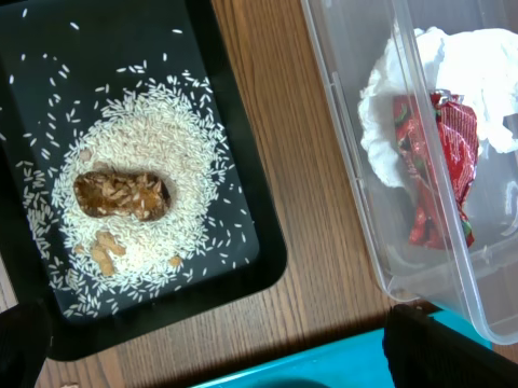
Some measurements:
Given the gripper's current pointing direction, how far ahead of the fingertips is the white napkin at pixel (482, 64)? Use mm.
244 millimeters
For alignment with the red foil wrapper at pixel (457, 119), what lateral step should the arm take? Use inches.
7.1 inches right
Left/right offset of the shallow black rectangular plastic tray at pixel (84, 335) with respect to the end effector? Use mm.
102 millimeters left
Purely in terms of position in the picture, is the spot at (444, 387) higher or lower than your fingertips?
lower
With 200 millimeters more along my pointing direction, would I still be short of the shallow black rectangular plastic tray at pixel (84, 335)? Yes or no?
no
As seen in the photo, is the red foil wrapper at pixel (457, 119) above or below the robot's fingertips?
above
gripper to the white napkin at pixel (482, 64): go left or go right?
right
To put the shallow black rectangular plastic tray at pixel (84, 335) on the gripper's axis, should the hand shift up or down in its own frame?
down
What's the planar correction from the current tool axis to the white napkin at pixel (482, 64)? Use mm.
225 millimeters right, then 43 millimeters up
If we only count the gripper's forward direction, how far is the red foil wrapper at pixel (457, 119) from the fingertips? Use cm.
18.9 centimeters
